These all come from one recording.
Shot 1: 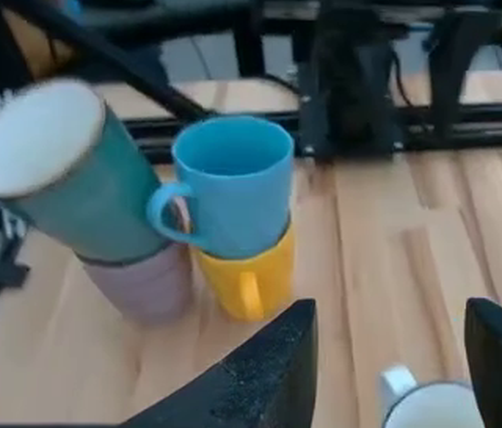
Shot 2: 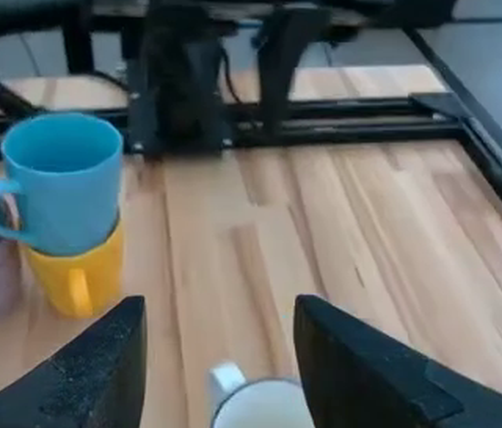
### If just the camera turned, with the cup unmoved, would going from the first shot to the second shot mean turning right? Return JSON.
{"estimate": "yes"}

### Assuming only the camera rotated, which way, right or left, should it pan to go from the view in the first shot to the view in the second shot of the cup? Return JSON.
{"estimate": "right"}

